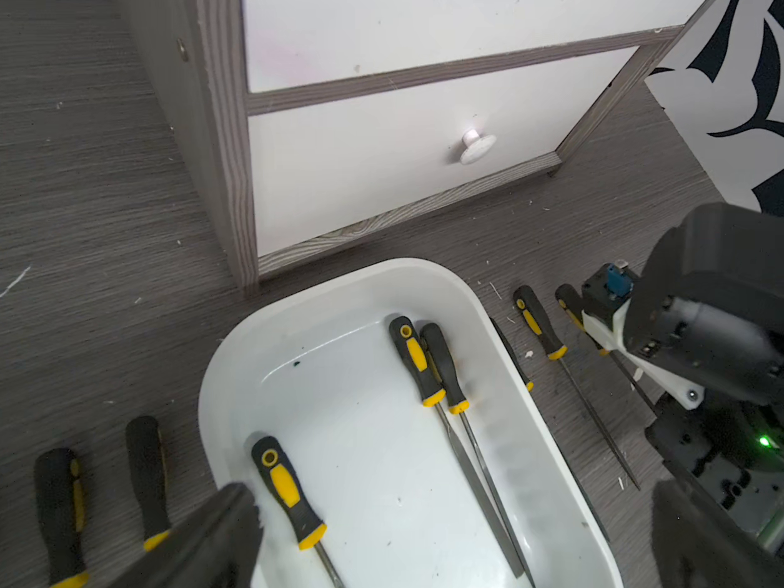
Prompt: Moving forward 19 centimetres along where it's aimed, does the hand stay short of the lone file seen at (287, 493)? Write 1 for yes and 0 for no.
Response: 0

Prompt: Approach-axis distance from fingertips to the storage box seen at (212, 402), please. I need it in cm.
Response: 9 centimetres

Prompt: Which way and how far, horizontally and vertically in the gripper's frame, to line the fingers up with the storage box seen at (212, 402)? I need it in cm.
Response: 11 centimetres left and 5 centimetres down

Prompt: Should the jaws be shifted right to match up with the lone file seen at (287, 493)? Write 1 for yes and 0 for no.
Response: 0

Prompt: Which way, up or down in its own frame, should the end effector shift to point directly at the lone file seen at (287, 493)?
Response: down

